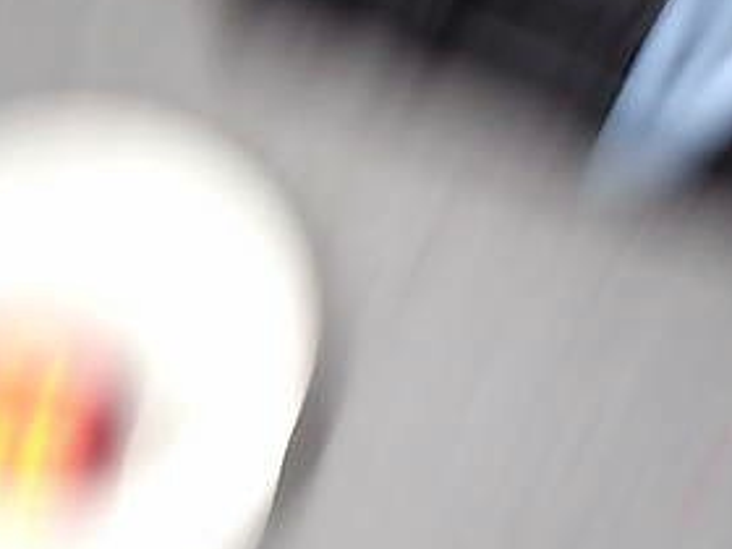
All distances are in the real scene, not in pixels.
Operator: Could you work out the distance between pixel (597, 103) and pixel (649, 241)? Round it. Reply in plain English.
Robot: That's roughly 7 centimetres.
Operator: In this picture, how far from the camera is pixel (597, 103)? Round it. Reply in plain English.
Robot: Estimated at 52 centimetres.
Operator: Tell me the distance from the camera to pixel (414, 432). Round it. Reply in plain English.
Robot: I'd estimate 47 centimetres.
Operator: Depth estimate for pixel (275, 262), please. Round it. Reply in plain English.
Robot: Close to 51 centimetres.
Operator: depth of pixel (422, 351)
Round it. Reply in plain English.
Robot: Somewhere near 49 centimetres.
Operator: Camera-to-pixel (45, 173) range? Round it. Reply in plain English.
Robot: Close to 54 centimetres.
Operator: Say how far pixel (458, 228) is from pixel (45, 173). Round it. Reply in plain English.
Robot: Around 18 centimetres, point to point.
